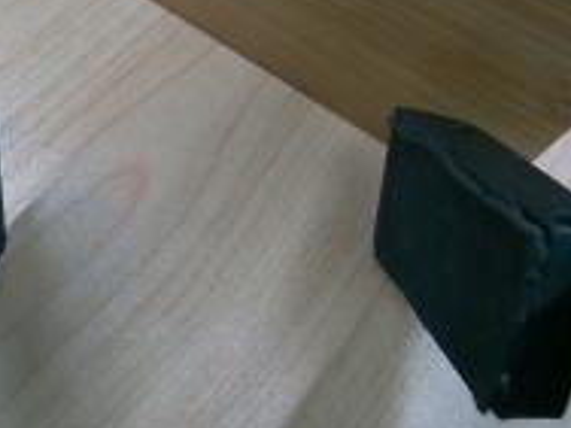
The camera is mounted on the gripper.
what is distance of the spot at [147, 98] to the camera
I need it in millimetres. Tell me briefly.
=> Somewhere near 114 millimeters.
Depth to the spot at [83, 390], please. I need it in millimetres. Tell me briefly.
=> Around 93 millimeters.
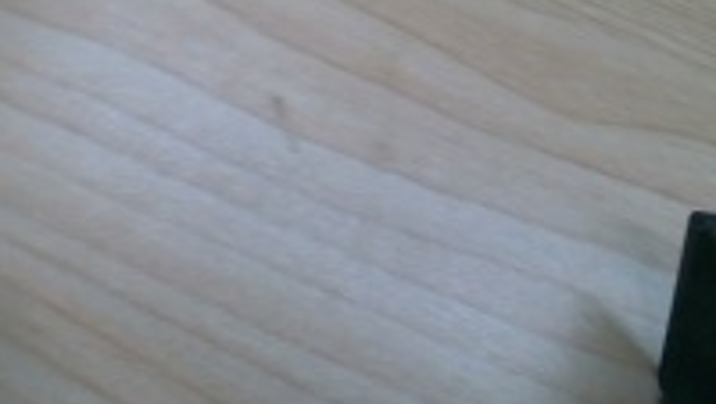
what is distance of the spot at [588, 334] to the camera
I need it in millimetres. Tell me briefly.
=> Somewhere near 105 millimeters.
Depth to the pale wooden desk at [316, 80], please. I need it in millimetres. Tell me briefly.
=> Around 116 millimeters.
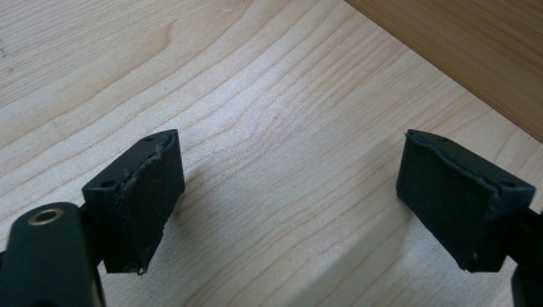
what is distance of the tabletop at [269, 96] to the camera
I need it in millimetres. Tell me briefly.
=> Somewhere near 116 millimeters.
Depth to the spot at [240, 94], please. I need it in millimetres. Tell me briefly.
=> Around 116 millimeters.
